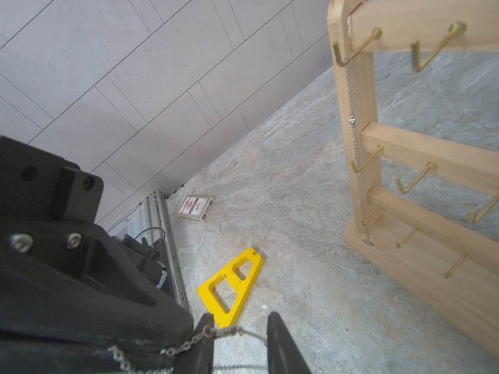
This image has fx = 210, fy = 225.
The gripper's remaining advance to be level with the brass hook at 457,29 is 6.1 cm.
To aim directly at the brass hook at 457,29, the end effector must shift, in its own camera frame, up.
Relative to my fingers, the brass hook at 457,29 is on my right.
